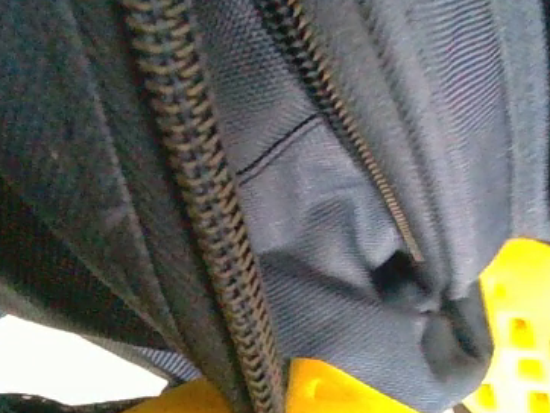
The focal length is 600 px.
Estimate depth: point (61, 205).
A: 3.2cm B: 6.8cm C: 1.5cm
B
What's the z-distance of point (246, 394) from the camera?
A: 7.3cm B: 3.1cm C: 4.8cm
A
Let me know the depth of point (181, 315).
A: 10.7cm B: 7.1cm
B
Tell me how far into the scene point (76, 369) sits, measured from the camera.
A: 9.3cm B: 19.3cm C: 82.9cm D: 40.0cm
B
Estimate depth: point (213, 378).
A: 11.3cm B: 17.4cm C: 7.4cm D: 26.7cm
C
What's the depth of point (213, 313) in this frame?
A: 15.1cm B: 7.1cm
B
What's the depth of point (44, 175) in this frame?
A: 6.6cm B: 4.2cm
A
